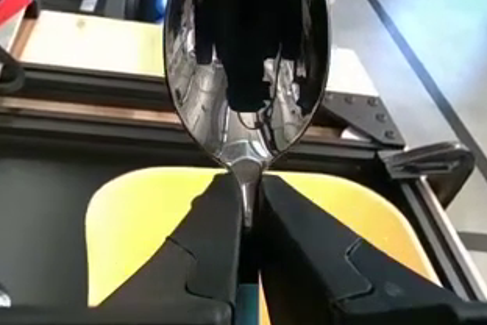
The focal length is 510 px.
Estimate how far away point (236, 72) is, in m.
0.109
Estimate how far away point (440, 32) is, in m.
2.733
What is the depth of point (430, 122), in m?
1.997
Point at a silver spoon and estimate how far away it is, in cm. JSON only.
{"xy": [248, 19], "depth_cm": 10.7}
